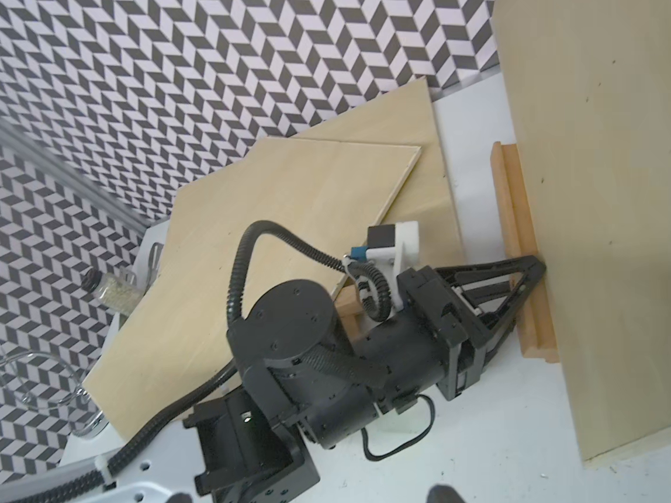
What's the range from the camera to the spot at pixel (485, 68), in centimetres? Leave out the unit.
55

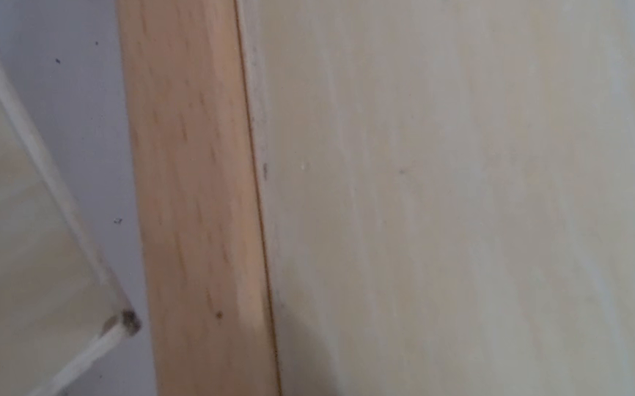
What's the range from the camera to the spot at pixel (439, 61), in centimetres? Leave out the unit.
9

